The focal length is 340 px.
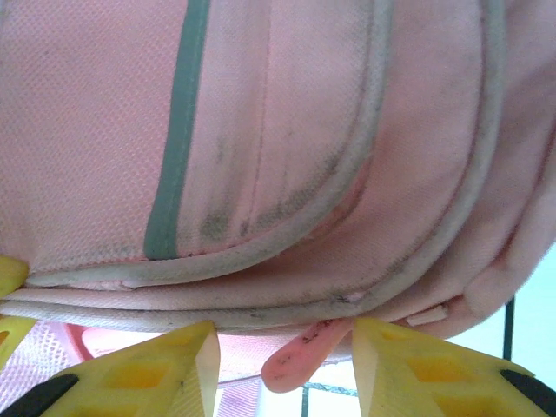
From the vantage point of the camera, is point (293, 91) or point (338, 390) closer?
point (293, 91)

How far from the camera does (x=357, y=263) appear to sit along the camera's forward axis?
0.094 metres

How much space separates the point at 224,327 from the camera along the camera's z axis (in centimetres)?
9.8

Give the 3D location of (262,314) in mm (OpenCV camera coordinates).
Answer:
(-4, 29, 97)

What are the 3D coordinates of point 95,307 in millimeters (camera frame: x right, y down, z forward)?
(-52, 27, 98)

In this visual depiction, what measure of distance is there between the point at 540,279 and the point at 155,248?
0.178 metres

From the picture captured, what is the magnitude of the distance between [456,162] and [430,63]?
0.028 m

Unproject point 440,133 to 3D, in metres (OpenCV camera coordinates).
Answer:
(0.044, -0.022, 0.093)

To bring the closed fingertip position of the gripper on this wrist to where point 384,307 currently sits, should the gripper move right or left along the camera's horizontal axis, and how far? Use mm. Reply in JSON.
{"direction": "right", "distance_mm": 28}

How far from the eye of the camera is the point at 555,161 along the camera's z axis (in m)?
0.090

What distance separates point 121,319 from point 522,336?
0.182 meters

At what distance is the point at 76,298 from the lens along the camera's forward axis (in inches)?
3.79

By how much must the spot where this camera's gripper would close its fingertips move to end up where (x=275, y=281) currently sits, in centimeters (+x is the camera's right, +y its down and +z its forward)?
(-0.3, -1.5, 0.4)

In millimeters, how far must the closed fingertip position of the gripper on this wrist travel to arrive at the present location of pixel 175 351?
31

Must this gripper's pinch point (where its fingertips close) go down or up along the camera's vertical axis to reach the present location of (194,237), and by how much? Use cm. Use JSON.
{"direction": "up", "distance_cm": 2.8}

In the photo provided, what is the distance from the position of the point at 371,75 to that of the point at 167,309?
85 millimetres

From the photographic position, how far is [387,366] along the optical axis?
0.066 meters

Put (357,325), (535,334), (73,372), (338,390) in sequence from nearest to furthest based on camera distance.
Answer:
(73,372)
(357,325)
(535,334)
(338,390)

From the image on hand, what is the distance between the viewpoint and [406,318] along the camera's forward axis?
0.332ft

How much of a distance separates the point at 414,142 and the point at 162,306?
83 mm

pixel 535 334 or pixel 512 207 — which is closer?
pixel 512 207

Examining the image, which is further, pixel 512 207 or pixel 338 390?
pixel 338 390

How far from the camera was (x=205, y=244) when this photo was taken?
0.091m

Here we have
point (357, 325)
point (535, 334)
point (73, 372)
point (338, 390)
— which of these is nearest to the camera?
point (73, 372)

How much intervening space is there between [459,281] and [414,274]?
0.049 ft

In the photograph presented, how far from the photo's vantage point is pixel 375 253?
9.3cm

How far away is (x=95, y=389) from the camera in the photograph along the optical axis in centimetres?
6.0
